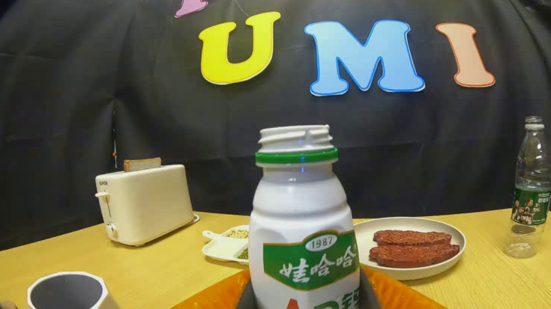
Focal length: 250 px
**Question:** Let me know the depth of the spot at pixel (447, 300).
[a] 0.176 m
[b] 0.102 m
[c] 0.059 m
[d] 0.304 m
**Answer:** [a]

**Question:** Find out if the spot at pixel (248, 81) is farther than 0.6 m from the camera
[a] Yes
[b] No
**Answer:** [a]

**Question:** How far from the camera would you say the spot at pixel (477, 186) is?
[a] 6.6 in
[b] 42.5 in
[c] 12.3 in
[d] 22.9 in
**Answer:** [d]

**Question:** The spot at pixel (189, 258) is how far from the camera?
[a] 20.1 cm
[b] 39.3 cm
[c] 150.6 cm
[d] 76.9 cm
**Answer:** [b]

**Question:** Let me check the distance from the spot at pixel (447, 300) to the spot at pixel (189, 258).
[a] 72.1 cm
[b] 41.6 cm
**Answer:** [b]

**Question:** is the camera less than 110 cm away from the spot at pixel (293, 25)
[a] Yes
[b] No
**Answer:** [a]

